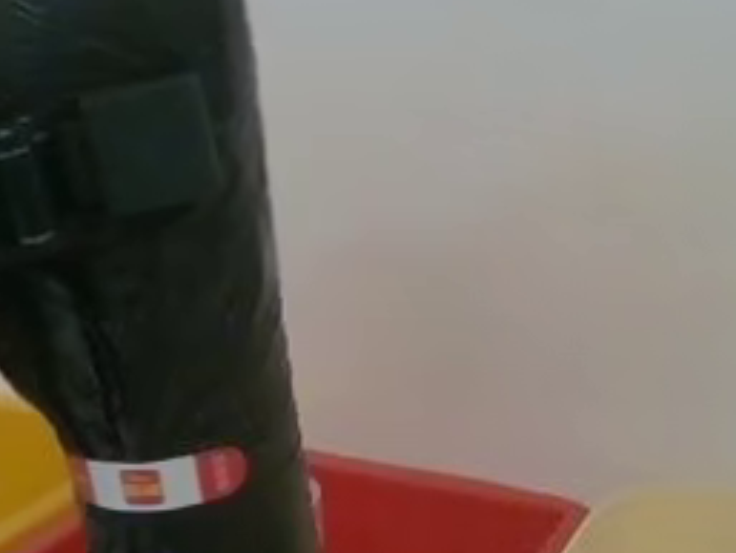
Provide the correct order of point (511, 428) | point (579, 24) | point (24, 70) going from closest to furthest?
point (24, 70), point (579, 24), point (511, 428)

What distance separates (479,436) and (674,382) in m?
0.095

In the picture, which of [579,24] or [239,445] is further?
[579,24]

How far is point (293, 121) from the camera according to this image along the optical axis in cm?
54.5

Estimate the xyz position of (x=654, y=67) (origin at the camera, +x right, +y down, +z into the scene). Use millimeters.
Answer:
(115, -83, 482)

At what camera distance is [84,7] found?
17.8cm

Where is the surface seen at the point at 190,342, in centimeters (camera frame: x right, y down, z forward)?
(-3.1, 1.2, 19.7)

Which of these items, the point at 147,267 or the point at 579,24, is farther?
the point at 579,24

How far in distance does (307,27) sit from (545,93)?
0.374ft

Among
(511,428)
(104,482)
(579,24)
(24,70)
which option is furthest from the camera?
(511,428)

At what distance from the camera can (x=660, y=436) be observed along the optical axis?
0.514m

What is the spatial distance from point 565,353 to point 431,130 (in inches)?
4.64

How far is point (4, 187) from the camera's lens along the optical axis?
175 mm

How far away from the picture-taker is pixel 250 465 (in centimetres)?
20.9

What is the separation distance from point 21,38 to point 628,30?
13.76 inches

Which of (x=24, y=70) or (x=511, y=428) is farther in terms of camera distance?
(x=511, y=428)

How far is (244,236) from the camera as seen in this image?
0.199 m

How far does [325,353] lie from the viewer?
56.8 cm

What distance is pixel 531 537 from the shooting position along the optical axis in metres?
0.424

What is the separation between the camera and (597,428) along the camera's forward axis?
0.524m

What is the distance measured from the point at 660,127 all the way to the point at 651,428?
0.132 meters

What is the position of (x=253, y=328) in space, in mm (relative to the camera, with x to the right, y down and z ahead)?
(-21, 10, 204)

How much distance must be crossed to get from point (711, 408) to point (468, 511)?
13.4cm
